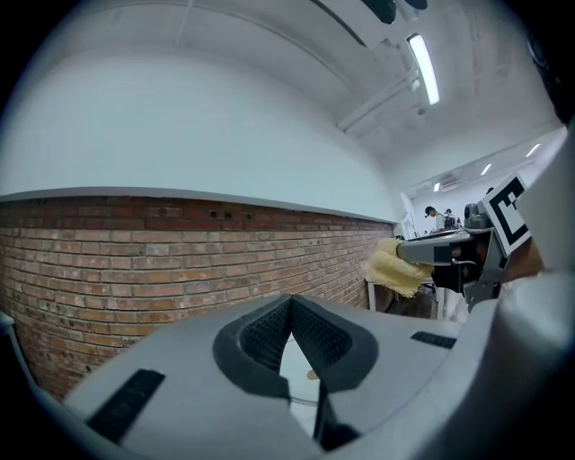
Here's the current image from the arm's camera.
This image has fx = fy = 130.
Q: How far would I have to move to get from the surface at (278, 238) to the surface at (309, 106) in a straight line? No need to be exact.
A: Roughly 161 centimeters
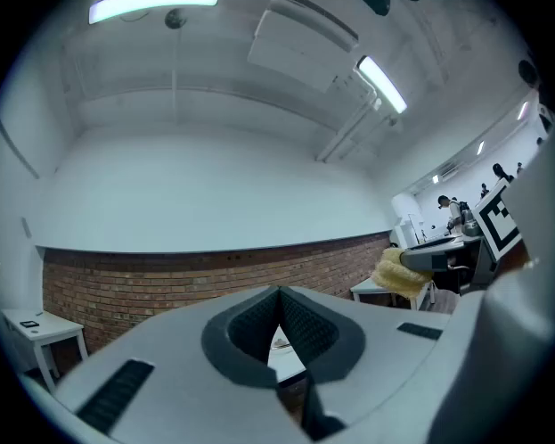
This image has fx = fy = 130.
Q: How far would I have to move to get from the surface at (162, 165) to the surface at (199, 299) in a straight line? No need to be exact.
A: Roughly 126 centimeters
